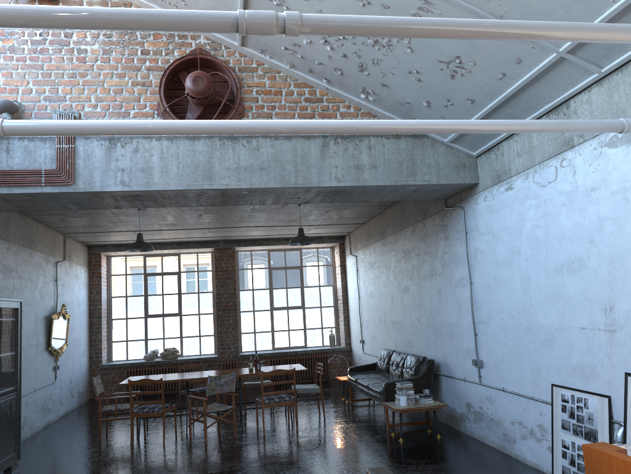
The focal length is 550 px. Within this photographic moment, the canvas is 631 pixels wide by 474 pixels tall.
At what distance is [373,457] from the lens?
274 inches

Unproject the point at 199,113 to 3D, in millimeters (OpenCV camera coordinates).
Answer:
(-1468, -1570, 6945)

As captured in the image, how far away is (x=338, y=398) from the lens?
11.6 metres

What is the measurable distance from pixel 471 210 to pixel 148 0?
495 centimetres

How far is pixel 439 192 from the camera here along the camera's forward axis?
7.70 meters

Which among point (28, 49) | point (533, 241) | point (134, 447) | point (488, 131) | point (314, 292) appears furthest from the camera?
point (314, 292)

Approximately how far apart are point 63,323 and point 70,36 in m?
6.78

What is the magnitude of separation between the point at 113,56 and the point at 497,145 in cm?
487

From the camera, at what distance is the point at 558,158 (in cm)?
550

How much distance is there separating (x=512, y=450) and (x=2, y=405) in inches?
253

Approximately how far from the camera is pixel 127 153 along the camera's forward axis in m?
6.53

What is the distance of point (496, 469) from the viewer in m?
6.13

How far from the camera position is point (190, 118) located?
6926 mm

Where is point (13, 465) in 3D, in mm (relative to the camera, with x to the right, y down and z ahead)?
(-4043, 3046, 7310)

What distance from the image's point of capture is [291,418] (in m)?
9.30

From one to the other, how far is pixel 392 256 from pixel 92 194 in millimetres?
6216

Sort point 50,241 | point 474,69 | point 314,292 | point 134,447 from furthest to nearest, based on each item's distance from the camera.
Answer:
1. point 314,292
2. point 50,241
3. point 134,447
4. point 474,69

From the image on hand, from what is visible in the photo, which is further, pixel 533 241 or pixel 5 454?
pixel 5 454

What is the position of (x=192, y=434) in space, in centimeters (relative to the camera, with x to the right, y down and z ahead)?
(-202, 323, 896)

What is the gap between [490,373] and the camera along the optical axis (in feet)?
23.3

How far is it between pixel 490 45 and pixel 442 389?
5588 millimetres

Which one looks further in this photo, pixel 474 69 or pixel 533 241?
pixel 533 241

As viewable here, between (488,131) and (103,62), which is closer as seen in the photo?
(488,131)
